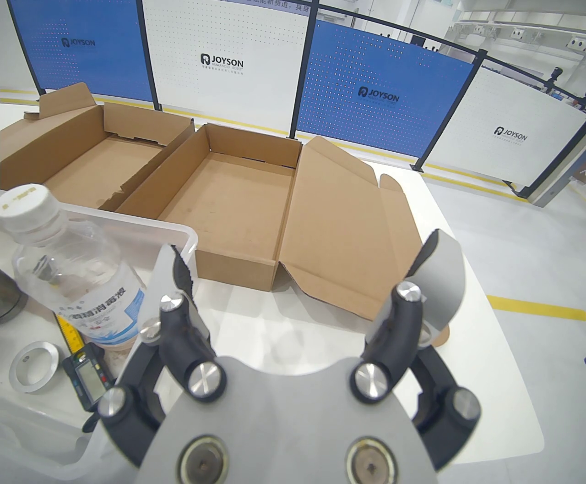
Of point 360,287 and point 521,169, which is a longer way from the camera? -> point 521,169
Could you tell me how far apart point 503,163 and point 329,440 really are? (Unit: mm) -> roughly 3218 millimeters
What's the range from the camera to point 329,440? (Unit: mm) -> roughly 48 millimeters
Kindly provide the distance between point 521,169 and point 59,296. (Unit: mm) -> roughly 3437 millimeters
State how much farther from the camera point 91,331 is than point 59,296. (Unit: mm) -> roughly 35 millimeters
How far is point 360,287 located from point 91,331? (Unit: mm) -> roughly 284 millimeters
